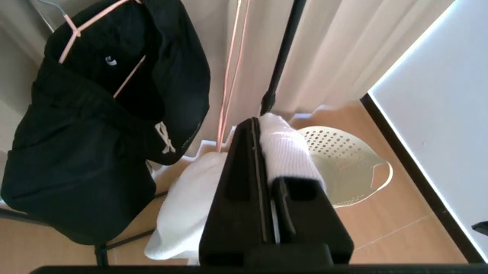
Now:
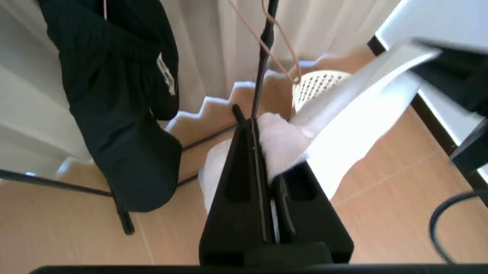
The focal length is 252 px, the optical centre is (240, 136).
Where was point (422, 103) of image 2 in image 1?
[414, 166]
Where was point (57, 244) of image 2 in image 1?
out of view
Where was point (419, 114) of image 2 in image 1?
[411, 177]
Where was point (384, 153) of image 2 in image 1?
[376, 212]
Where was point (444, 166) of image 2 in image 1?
[436, 231]
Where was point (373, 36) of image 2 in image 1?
[366, 94]
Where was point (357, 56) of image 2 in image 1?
[352, 114]
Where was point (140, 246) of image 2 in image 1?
out of view
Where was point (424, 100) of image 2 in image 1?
[416, 164]
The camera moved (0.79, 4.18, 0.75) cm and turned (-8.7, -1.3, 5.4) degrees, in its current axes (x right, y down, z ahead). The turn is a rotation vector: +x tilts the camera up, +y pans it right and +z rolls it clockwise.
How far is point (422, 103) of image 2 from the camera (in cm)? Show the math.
Match in image 1: (414, 166)
Lens distortion: small
With the camera's turn undone = (414, 166) rotated by (8.7, 1.3, -5.4) degrees = (423, 111)
Disparity in y = 111 - 103 = 8 px, too small to triangulate
Depth by eye ≈ 142.3 cm
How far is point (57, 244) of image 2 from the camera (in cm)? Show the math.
Match in image 1: out of view, so can't triangulate
Depth by eye ≈ 119.2 cm
